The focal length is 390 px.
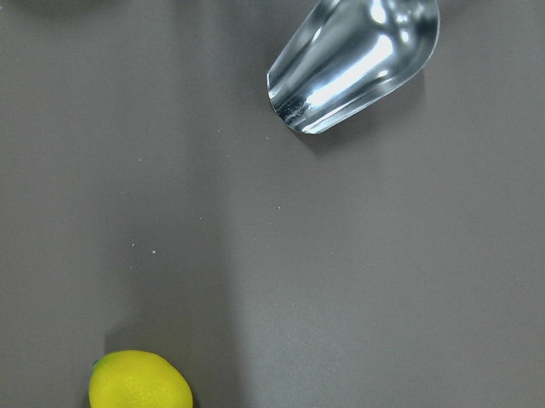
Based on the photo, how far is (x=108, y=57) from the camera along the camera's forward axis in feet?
1.163

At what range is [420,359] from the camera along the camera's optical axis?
351 millimetres

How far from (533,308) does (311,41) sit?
304 millimetres

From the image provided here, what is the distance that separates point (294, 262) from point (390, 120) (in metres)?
0.153

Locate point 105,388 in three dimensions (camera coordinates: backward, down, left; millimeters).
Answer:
(-301, 143, 129)

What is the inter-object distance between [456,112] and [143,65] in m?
0.282

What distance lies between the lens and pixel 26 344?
357 millimetres

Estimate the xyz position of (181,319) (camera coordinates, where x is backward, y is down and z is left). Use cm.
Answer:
(-35.4, 10.5, 8.2)

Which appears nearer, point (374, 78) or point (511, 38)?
point (374, 78)

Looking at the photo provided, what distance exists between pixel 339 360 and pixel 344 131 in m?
0.205

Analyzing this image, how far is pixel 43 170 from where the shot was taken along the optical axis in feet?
1.167

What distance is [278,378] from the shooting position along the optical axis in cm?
35.3

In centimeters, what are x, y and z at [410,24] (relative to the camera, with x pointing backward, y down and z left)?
(-31.8, -14.5, -11.1)

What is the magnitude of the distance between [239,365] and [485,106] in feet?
1.044

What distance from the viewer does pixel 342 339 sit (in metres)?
0.352

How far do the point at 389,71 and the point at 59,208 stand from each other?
0.312 metres

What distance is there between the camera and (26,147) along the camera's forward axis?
0.356 meters

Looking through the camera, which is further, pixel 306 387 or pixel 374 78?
pixel 306 387

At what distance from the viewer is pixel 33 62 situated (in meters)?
0.356

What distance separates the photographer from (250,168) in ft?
1.155
